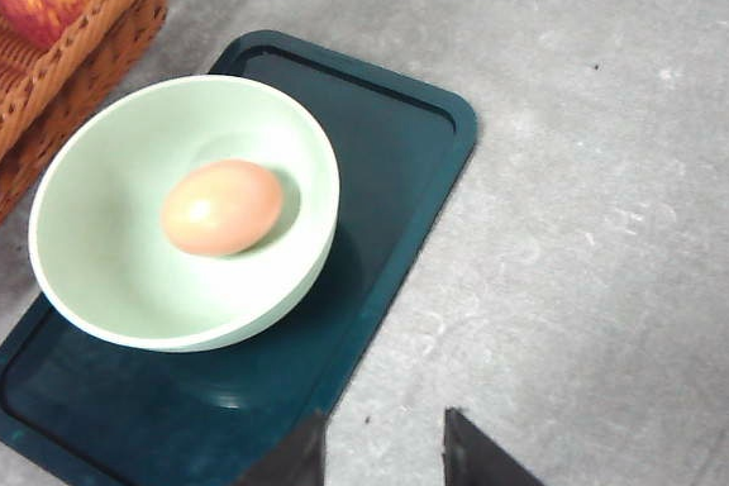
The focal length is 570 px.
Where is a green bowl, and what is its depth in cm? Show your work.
Pixel: (133, 281)
Edge pixels: (38, 188), (333, 237)
Apparent size = sqrt((333 - 38)^2 + (237 - 188)^2) = 299 px
Real size ≈ 13.4 cm
Depth = focal length * real size / apparent size = 570 * 13.4 / 299 = 25.5 cm
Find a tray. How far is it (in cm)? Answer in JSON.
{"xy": [385, 205], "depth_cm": 30.6}
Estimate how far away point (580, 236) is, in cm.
29.5
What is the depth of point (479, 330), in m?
0.280
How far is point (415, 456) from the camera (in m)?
0.260
